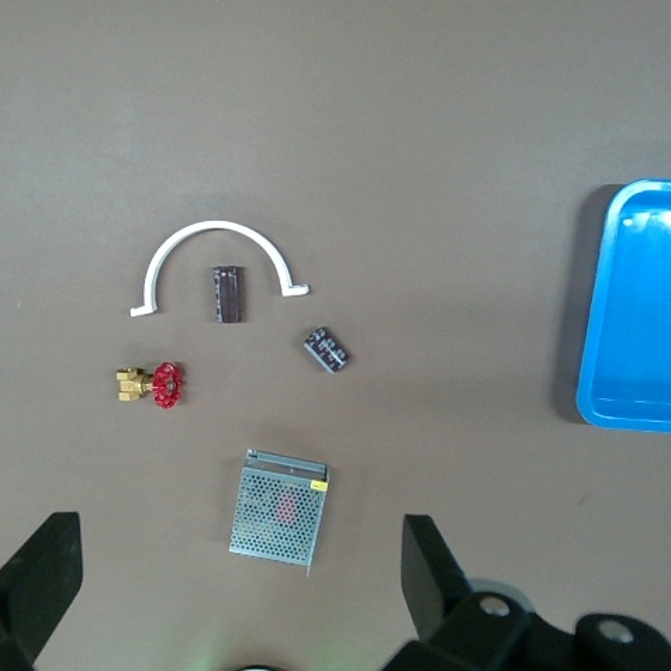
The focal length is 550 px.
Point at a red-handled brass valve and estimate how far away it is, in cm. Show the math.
Pixel: (135, 383)
Edge pixels: (119, 389), (184, 383)
Apparent size = sqrt((184 - 119)^2 + (389 - 383)^2) = 65 px
Real size ≈ 7.4 cm
Distance = focal length * real size / apparent size = 550 * 7.4 / 65 = 62.6 cm
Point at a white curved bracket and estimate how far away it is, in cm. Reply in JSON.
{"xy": [289, 290], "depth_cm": 59.3}
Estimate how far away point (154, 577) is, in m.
0.699
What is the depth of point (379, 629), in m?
0.691
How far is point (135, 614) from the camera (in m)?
0.712
